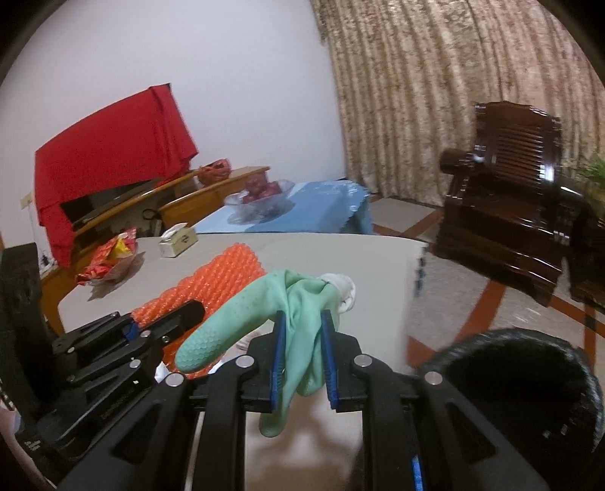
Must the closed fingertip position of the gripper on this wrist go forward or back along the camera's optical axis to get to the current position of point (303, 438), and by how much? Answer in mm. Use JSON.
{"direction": "forward", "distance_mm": 67}

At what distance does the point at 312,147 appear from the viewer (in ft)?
7.199

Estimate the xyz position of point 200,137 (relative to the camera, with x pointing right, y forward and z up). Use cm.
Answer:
(-78.6, 150.7, 93.5)

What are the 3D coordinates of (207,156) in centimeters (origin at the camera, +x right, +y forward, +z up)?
(-74.8, 159.9, 80.0)

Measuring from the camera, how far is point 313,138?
2.170m

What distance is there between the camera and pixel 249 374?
0.235ft

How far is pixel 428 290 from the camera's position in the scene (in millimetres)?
1026

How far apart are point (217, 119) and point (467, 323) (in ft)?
6.890

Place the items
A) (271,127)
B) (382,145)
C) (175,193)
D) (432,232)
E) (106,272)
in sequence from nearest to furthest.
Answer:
(106,272)
(175,193)
(432,232)
(271,127)
(382,145)

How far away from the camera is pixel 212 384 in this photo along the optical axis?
64 millimetres

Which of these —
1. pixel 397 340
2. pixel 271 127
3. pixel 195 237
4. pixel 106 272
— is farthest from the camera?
pixel 271 127

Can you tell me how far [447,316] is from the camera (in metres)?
0.854

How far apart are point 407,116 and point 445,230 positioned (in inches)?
50.39

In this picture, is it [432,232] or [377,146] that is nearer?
[432,232]

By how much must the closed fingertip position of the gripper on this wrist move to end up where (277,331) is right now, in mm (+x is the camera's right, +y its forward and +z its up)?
(-12, -32, 5)

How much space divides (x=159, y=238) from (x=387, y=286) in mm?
963

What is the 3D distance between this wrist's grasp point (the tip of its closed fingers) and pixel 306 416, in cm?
17.0

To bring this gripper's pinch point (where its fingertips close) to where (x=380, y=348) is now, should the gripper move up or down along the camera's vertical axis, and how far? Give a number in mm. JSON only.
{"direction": "down", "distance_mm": 85}

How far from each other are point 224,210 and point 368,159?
73.10 inches

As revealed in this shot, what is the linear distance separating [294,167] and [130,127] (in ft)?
5.041

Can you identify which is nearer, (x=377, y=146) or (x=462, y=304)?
(x=462, y=304)

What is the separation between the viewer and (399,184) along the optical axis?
2.119 metres

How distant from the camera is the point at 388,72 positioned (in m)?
1.543

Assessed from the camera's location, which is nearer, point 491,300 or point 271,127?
point 491,300

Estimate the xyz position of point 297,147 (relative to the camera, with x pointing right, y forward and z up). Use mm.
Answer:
(-46, 2094, 1073)

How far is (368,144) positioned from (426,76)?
99.7 cm

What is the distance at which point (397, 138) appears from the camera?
187.9 cm
